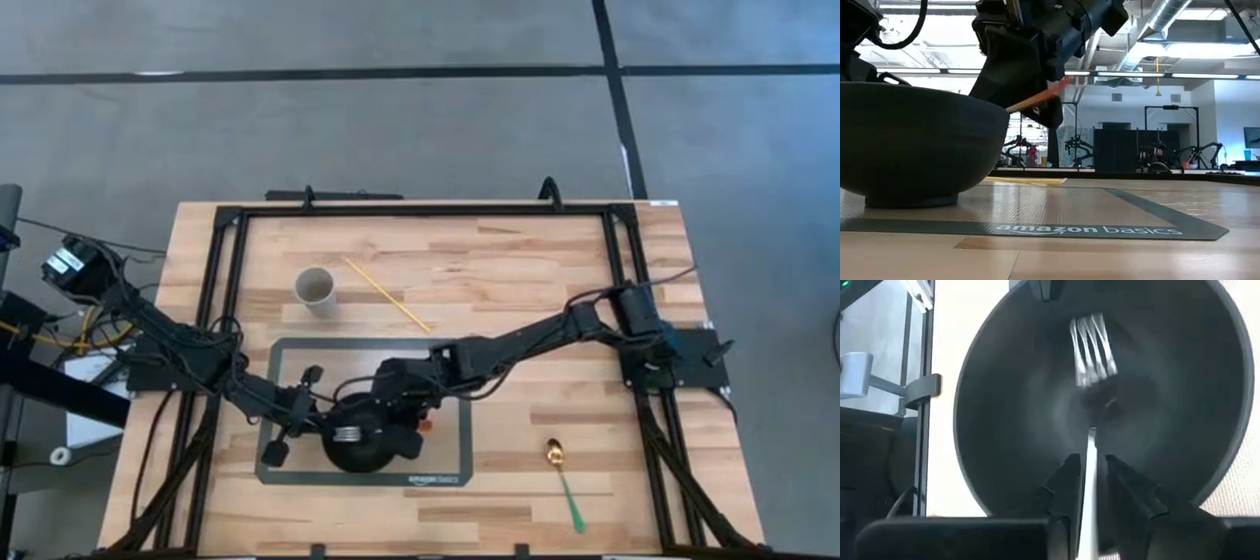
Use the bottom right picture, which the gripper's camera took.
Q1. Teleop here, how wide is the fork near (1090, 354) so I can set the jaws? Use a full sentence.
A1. To fit around the fork near (1090, 354), the fingers should spread 2.5 centimeters.

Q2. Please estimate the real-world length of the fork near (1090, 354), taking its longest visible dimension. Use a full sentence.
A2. The actual length of the fork near (1090, 354) is close to 4.5 centimeters.

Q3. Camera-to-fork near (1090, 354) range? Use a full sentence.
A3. Seen from the camera, the fork near (1090, 354) lies at a depth of 17.4 centimeters.

